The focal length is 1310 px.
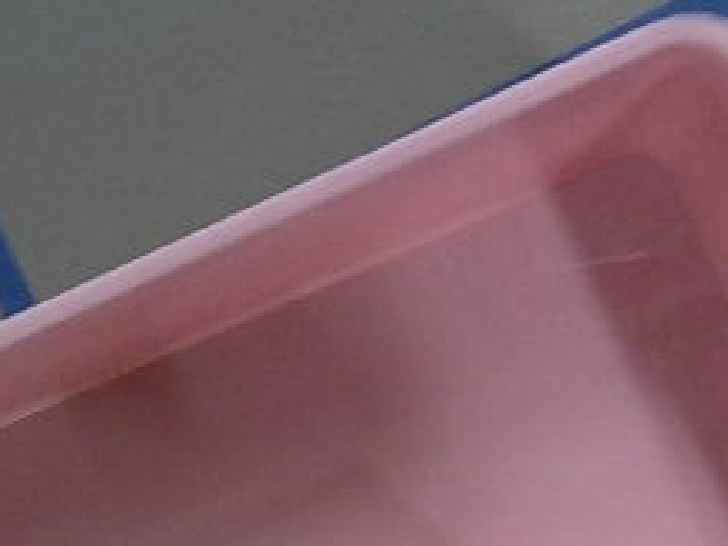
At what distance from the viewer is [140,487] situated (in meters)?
0.32

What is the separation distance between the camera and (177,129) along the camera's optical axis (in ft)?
1.05

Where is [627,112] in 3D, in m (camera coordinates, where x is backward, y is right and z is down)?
(-0.262, 0.051, -0.031)

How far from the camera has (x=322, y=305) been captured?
1.025 feet

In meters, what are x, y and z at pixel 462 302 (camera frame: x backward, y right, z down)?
(-0.307, 0.023, 0.007)

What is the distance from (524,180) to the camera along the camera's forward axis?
296mm

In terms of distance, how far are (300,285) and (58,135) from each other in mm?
74

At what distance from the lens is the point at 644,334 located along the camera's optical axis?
301 mm

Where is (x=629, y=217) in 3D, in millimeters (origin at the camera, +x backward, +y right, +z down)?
(-302, 60, -12)

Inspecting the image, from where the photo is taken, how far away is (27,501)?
324mm

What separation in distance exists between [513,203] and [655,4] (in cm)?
5.5

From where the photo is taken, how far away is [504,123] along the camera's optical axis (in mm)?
213

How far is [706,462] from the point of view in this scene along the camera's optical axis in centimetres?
29.9

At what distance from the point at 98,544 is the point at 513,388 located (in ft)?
0.36

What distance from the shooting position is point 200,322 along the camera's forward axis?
0.30 meters

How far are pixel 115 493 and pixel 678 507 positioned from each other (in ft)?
0.44
